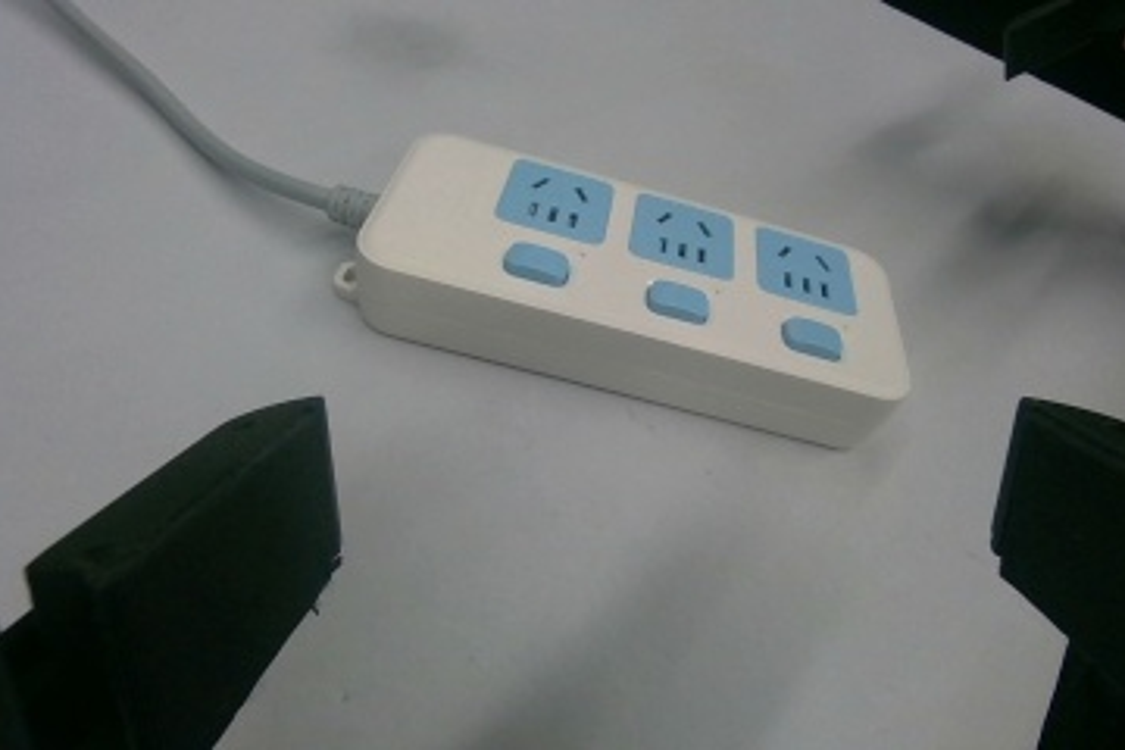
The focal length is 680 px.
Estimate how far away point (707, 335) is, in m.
0.192
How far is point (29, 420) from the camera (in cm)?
16.4
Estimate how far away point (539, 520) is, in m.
0.178
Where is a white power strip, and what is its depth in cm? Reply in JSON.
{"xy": [629, 282], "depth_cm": 19.9}
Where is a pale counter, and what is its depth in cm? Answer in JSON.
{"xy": [598, 595], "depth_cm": 16.9}
